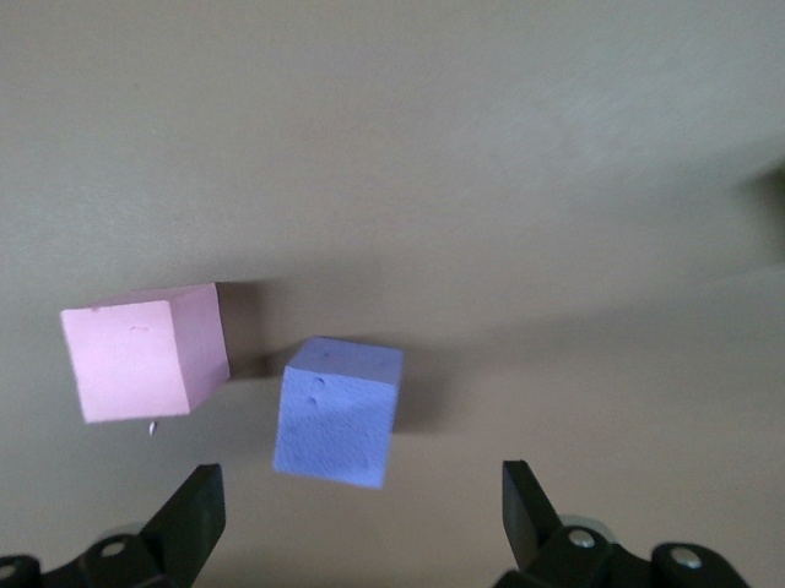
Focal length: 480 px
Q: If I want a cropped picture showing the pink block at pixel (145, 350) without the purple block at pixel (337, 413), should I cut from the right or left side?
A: Right
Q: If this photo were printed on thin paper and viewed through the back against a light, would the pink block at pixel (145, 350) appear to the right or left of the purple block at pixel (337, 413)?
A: Right
